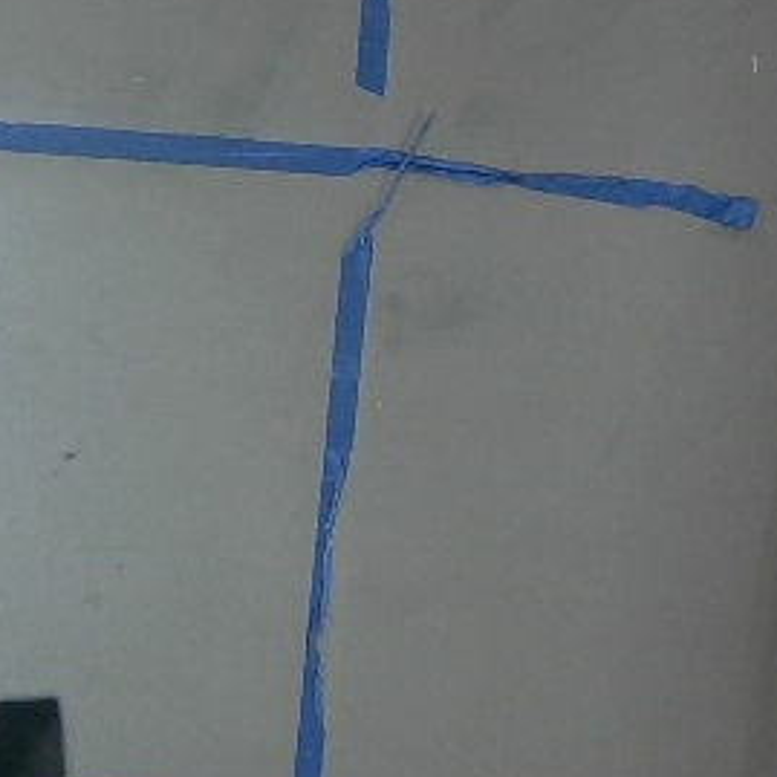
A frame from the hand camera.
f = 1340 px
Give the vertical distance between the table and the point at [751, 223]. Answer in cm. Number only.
0.0
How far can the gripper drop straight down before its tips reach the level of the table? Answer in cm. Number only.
29.6
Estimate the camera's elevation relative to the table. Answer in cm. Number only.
44.4
